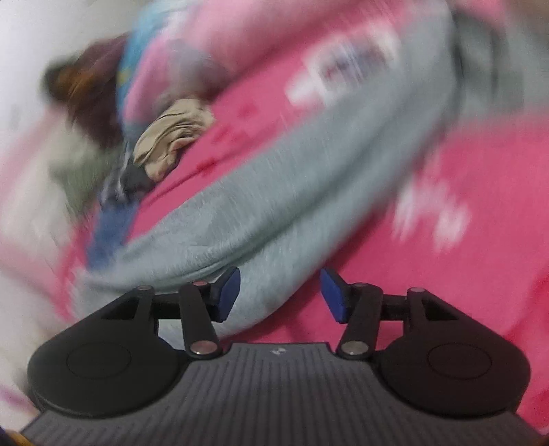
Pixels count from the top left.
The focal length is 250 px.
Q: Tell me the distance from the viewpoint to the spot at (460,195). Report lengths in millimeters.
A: approx. 175 millimeters
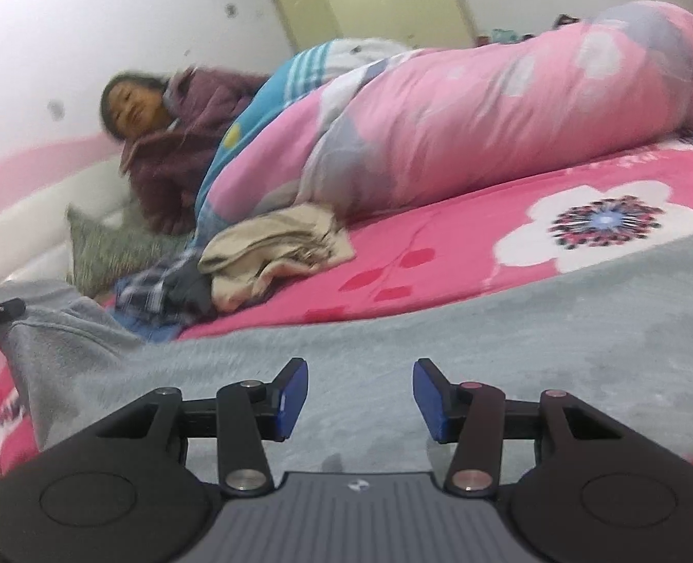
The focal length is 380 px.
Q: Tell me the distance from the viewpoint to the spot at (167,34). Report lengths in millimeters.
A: approx. 1380 millimeters
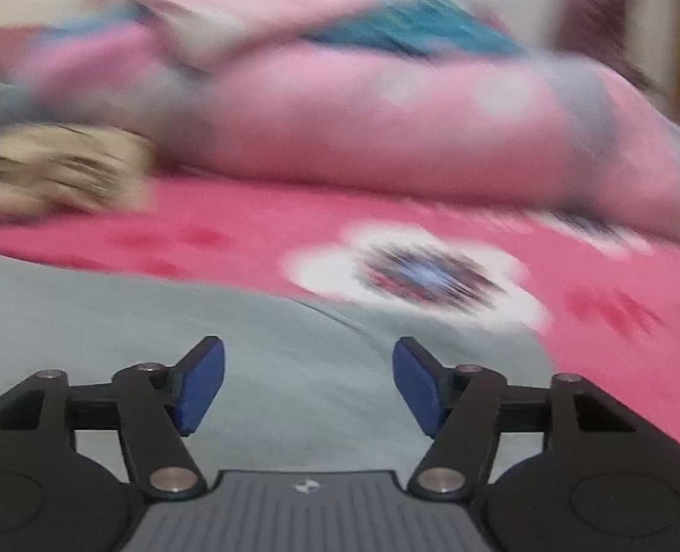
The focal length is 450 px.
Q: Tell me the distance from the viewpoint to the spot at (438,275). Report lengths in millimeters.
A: approx. 452 millimeters
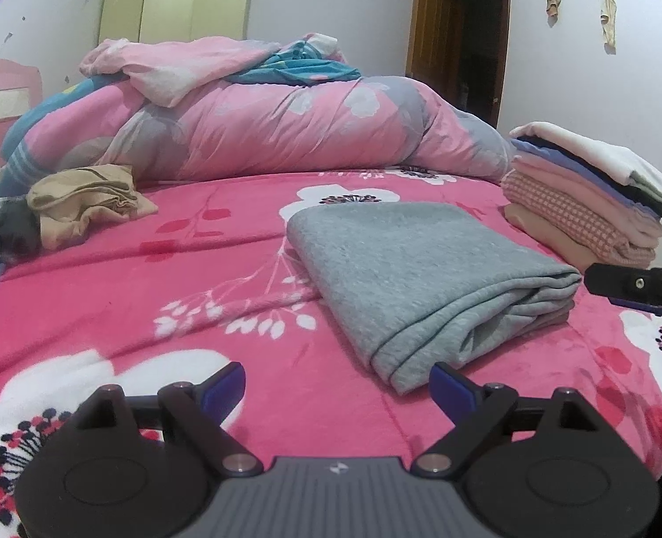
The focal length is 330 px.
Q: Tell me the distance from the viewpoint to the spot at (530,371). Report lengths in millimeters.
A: approx. 219 millimeters
